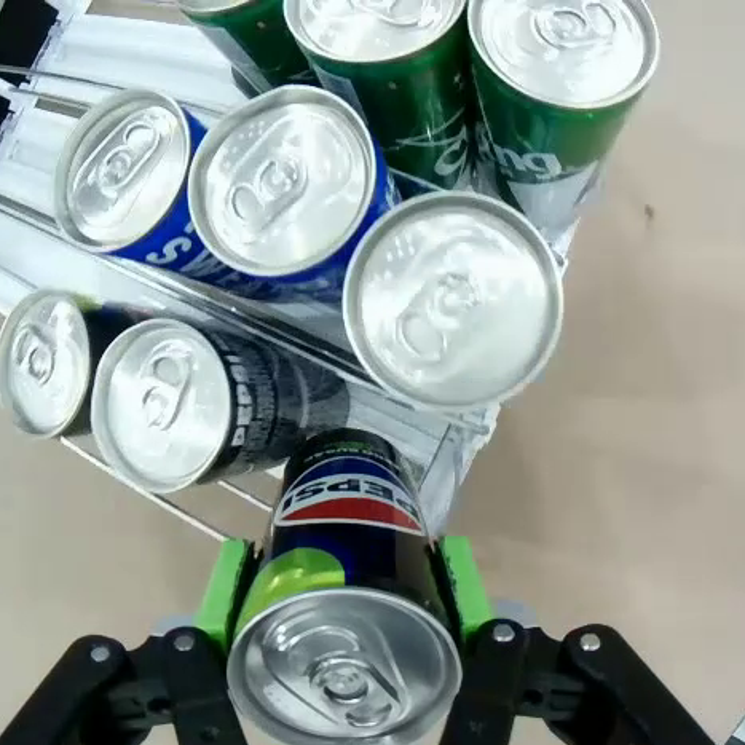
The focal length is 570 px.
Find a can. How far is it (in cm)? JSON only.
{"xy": [342, 658], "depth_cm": 10.7}
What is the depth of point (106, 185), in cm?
15.4
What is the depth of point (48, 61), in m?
0.322
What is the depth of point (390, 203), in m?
0.154
